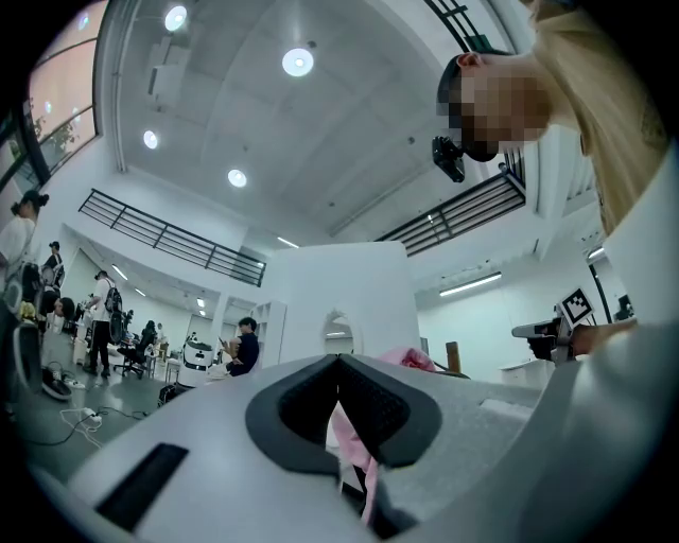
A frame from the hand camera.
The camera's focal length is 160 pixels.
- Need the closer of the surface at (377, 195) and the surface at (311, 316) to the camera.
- the surface at (311, 316)
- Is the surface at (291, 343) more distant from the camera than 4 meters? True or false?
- false
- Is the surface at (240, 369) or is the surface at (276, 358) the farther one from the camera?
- the surface at (276, 358)
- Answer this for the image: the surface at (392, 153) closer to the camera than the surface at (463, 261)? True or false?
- false
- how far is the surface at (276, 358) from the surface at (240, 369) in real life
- 0.55 meters
